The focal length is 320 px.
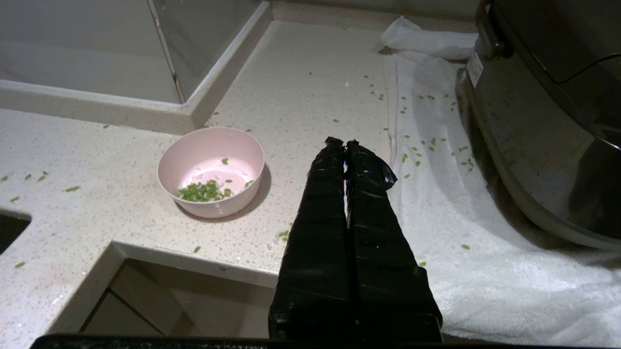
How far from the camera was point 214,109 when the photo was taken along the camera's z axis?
0.487 m

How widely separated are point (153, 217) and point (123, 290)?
11.6 centimetres

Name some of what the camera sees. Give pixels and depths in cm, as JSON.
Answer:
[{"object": "bowl", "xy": [211, 170], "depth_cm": 40.8}, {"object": "towel", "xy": [485, 272], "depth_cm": 32.1}, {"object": "worktop", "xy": [301, 97], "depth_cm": 52.0}]

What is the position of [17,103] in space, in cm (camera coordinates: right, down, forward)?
(-43.1, -11.1, 46.2)

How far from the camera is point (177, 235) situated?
34.5cm

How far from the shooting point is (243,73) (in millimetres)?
560

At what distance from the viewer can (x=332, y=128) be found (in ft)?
1.542

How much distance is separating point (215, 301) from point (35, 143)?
0.332 metres

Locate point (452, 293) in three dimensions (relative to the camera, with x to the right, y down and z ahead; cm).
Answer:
(13.7, 11.2, 30.6)

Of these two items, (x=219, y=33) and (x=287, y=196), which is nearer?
(x=287, y=196)

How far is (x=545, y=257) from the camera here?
0.331 metres

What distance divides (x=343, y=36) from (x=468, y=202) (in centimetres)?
45.3

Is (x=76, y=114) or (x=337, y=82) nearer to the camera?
(x=76, y=114)

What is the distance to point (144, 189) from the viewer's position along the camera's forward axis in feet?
1.262

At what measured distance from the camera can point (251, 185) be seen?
346 millimetres

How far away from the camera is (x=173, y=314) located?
0.523m

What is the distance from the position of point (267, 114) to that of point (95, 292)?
31.2cm

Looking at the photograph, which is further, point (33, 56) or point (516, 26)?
point (33, 56)
